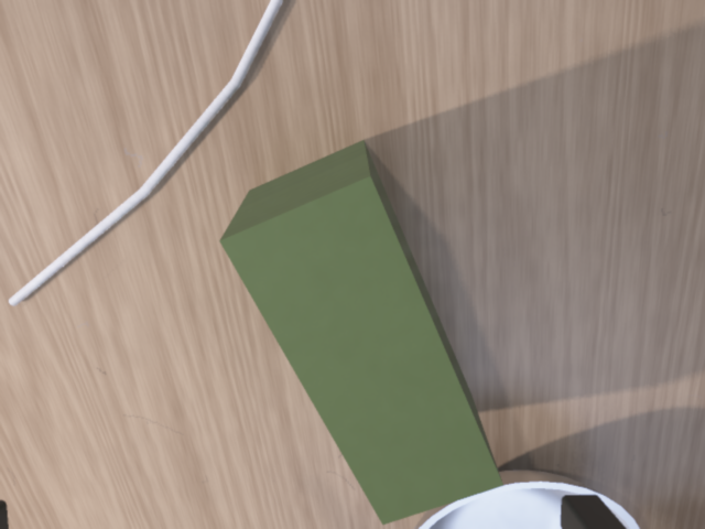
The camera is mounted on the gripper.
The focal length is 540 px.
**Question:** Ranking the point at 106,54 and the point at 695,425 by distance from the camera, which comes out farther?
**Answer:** My answer is the point at 695,425.

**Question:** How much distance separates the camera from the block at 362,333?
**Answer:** It's about 14.7 cm away.

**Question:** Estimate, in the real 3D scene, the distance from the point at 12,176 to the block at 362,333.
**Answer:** My estimate is 12.6 cm.

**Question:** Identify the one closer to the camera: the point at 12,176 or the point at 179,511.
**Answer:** the point at 12,176

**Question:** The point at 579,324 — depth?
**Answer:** It's about 20.1 cm away.

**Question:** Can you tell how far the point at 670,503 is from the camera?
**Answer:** The camera is 23.8 cm from the point at 670,503.

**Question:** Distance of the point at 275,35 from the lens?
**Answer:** It's roughly 16.0 cm from the lens.

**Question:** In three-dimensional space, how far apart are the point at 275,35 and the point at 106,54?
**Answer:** roughly 5.1 cm

